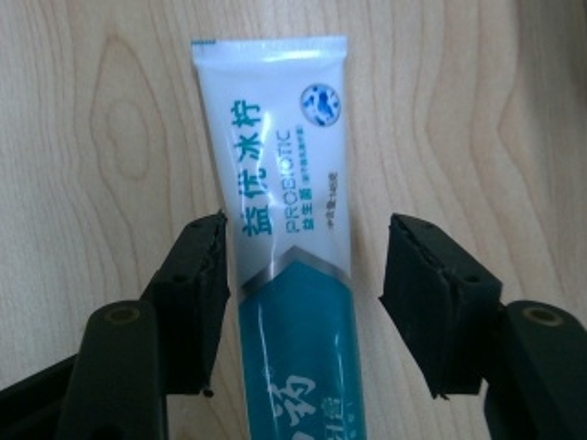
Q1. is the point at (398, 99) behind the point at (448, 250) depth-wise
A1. yes

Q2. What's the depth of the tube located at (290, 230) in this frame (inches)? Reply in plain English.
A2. The distance from the camera to the tube located at (290, 230) is 4.3 inches.

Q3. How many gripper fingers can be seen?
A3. Two gripper fingers can be seen.

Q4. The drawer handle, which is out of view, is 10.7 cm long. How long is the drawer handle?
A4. 10.7 cm

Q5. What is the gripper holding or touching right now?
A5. Nothing

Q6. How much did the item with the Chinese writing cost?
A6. The photo can't show what it cost, so I can't tell.

